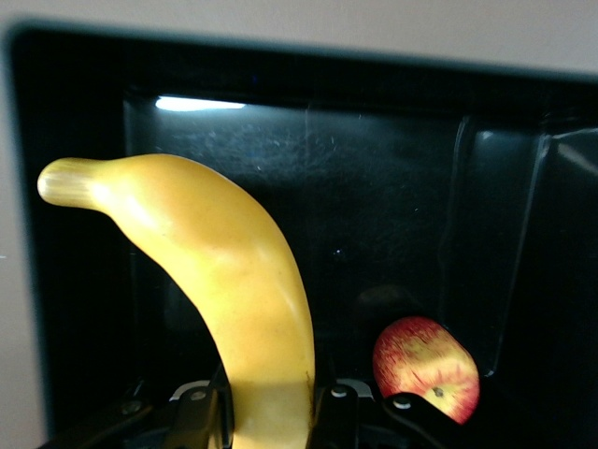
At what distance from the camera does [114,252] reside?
0.233 meters

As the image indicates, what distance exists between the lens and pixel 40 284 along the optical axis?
164 mm

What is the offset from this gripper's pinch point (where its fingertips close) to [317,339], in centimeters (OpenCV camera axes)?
(2.3, 2.6, 12.4)

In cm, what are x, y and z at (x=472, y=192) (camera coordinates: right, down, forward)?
(13.1, -2.8, 27.6)

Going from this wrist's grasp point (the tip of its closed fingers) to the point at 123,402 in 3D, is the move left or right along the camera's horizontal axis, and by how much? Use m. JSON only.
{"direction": "left", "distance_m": 0.044}

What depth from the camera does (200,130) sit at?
0.243 m

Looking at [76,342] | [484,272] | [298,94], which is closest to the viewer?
[76,342]

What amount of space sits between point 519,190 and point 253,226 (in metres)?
0.244

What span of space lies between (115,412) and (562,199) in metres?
0.294

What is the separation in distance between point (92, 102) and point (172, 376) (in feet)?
0.667

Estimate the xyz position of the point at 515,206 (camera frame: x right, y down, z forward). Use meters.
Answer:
(0.168, -0.018, 0.283)

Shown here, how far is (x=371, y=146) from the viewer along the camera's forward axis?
10.21 inches

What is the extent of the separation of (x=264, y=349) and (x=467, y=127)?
0.739 ft

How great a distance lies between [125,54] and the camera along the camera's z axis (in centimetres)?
16.4

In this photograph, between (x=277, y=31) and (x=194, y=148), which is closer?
(x=277, y=31)

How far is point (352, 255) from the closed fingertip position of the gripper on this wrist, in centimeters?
12.9

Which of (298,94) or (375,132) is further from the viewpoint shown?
(375,132)

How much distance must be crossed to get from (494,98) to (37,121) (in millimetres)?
239

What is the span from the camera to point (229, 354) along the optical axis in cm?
12.4

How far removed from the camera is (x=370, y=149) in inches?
10.22

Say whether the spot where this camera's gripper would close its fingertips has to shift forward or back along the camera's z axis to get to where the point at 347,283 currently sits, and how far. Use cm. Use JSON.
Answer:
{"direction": "forward", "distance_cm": 11.7}

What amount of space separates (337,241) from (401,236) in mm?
50

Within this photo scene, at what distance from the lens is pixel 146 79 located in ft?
0.693

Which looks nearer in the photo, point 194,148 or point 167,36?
point 167,36

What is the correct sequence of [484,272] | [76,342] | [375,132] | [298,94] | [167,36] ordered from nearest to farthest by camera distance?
1. [167,36]
2. [76,342]
3. [298,94]
4. [375,132]
5. [484,272]

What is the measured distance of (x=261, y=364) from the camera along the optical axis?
0.411 ft

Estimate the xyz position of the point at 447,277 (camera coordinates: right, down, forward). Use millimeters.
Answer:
(117, 39, 290)
